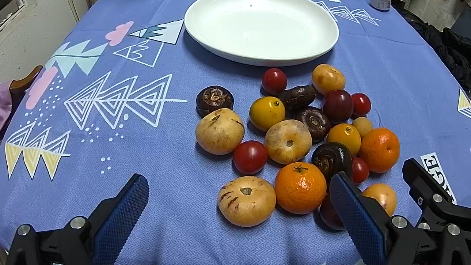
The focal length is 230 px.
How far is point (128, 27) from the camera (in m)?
0.39
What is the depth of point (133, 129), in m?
0.24
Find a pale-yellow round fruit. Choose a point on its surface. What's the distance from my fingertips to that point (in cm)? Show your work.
Where the fingertips would meet: at (240, 170), depth ≈ 13.1 cm
Pale-yellow round fruit: at (246, 201), depth ≈ 16.2 cm
Ahead = object depth - fingertip depth = 16.2 - 13.1 = 3.1 cm
Right of the fingertips ≈ 0.5 cm
Down from the fingertips ≈ 3.3 cm
Total distance = sqrt(ahead^2 + right^2 + down^2) = sqrt(3.1^2 + 0.5^2 + 3.3^2) = 4.6 cm
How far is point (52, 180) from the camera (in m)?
0.18
